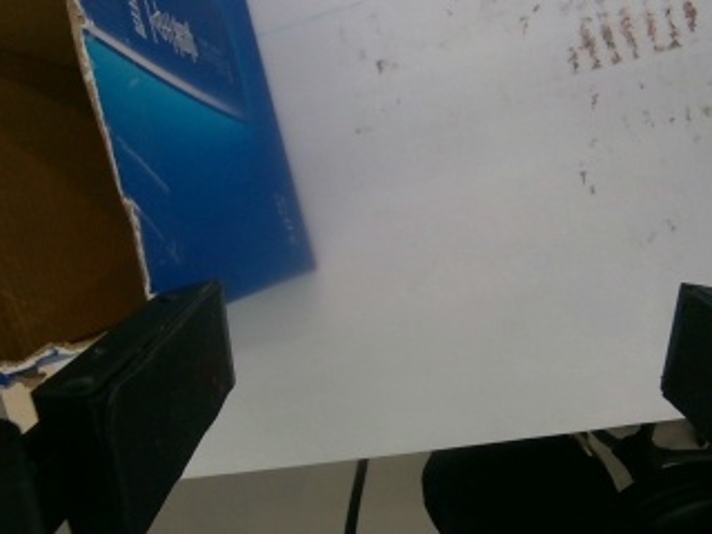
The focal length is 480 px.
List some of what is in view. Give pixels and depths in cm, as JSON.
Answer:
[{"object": "box", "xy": [192, 134], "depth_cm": 22.3}, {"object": "sheet", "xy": [481, 223], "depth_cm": 30.4}]

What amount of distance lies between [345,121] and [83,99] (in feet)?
0.51

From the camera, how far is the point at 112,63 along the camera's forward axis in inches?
7.16

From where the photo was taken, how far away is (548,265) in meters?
0.30

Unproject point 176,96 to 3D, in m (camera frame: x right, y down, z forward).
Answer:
(-0.078, -0.075, 0.218)

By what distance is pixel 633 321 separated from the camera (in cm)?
28.9

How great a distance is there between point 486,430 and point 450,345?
64mm

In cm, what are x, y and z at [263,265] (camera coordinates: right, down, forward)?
(-4.9, -0.1, 26.7)

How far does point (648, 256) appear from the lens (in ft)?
0.92

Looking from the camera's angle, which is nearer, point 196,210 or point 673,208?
point 196,210

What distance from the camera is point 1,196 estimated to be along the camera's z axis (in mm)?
237

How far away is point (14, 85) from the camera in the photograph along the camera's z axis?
0.840 ft

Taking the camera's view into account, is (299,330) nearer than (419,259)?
No

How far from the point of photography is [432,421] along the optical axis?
33.1cm

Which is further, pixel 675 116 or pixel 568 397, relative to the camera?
pixel 568 397

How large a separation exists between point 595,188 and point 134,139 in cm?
24.8

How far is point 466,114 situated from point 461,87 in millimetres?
16

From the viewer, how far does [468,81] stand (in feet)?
0.96
